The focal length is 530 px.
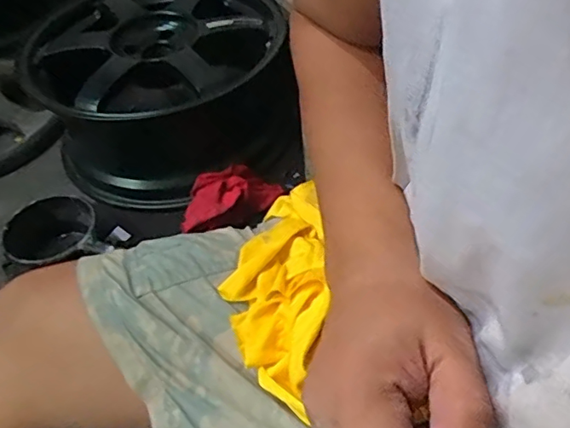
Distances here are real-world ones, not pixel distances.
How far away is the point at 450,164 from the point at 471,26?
0.053 metres

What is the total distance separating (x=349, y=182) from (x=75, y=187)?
0.864 metres

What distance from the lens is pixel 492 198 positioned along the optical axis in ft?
0.626

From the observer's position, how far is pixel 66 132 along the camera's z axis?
1.101 m

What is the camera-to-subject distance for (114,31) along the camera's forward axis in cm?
95.8

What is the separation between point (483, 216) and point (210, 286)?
0.246m

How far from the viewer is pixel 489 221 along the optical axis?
0.196m

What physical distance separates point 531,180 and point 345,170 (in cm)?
15.1

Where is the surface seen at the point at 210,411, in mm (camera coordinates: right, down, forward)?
(-50, 134, 373)

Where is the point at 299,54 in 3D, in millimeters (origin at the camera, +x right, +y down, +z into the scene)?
(11, -123, 406)

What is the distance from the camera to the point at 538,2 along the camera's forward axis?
15.4 centimetres

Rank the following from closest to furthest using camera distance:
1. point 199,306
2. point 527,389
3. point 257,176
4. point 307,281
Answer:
point 527,389 < point 307,281 < point 199,306 < point 257,176

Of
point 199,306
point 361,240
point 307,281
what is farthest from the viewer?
point 199,306

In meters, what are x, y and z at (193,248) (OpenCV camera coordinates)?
(-0.072, 0.027, 0.431)

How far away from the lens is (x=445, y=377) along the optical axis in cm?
22.5

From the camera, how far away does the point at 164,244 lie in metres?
0.439

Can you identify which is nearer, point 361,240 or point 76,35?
point 361,240

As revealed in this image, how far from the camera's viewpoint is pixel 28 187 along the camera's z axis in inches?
40.42

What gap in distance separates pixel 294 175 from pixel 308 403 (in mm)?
775

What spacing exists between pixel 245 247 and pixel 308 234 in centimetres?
5.0

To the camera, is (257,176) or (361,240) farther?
(257,176)

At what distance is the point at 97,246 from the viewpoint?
2.590 feet
